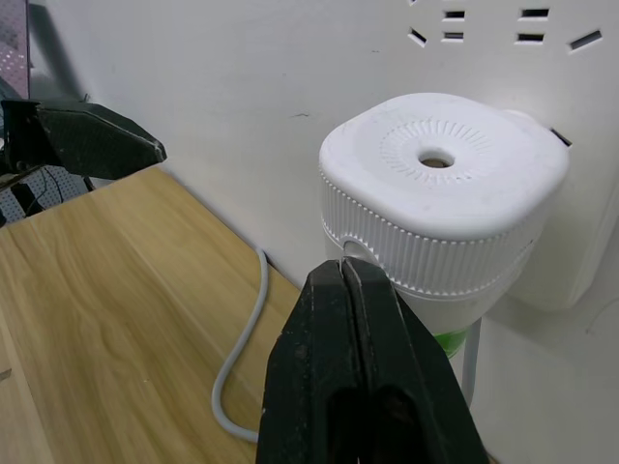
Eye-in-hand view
Along the viewing direction, how far away is the surface at (213, 368)? [mm] Reply in plain English.

Relative to the camera, the surface at (213, 368) sits at a depth of 328 millimeters.

How much more distant from the viewpoint is the surface at (272, 111) than the surface at (423, 151)? [mm] Reply in plain English.

In this image, the surface at (272, 111) is behind the surface at (423, 151) by roughly 169 millimeters.

For this image, determine the depth of the surface at (5, 161). [mm] Reply in plain English.

The surface at (5, 161) sits 150 millimeters from the camera.

From the camera, how far is the surface at (132, 191)? [mm] Reply in plain English.

In camera coordinates, the surface at (132, 191) has a depth of 525 millimeters.

Which is the closer of the two, the surface at (142, 141) or the surface at (81, 319)? Reply in plain English.

In this photo, of the surface at (142, 141) and the surface at (81, 319), the one closer to the camera is the surface at (142, 141).

Can you estimate how far the surface at (142, 141) is from the surface at (5, 161)? [mm] Reply in plain English.

The surface at (142, 141) lies at a distance from the surface at (5, 161) of about 68 millimeters.

How much is the distance from the surface at (272, 111) to the surface at (423, 151)? [mm] Reply in plain English.

The surface at (272, 111) and the surface at (423, 151) sit about 190 millimeters from each other.

